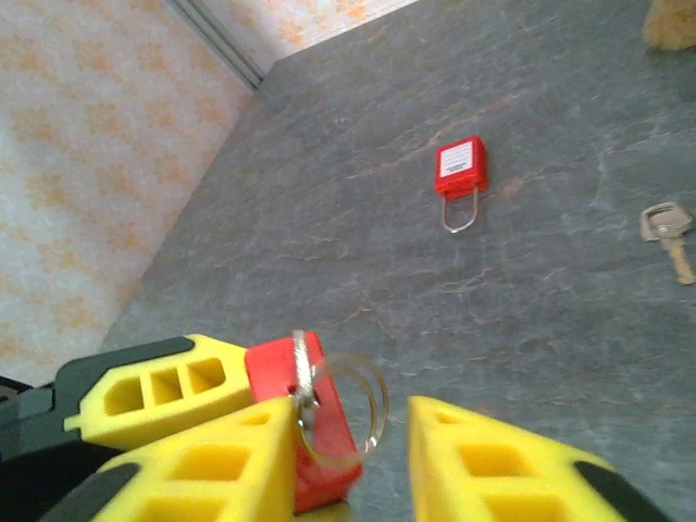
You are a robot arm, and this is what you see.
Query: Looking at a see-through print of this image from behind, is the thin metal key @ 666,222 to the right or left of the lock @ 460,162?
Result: left
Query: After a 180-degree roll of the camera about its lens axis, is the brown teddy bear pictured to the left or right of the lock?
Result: left
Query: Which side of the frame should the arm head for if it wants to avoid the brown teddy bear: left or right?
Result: left
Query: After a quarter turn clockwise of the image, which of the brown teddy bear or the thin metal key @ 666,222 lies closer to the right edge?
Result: the brown teddy bear
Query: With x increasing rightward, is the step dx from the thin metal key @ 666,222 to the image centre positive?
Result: no
